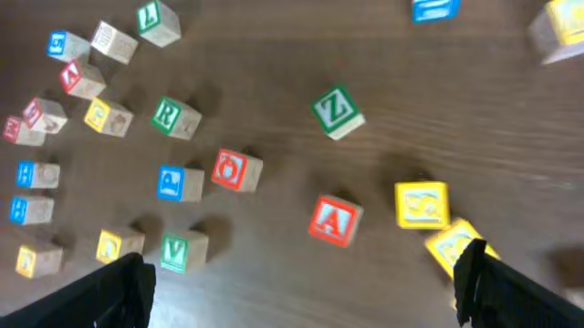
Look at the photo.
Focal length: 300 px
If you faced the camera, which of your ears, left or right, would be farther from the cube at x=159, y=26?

left

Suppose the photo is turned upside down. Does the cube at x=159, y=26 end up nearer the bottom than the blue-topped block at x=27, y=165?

yes

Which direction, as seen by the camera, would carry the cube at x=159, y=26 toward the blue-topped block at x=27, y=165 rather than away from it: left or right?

left

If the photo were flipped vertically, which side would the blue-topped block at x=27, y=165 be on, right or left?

left

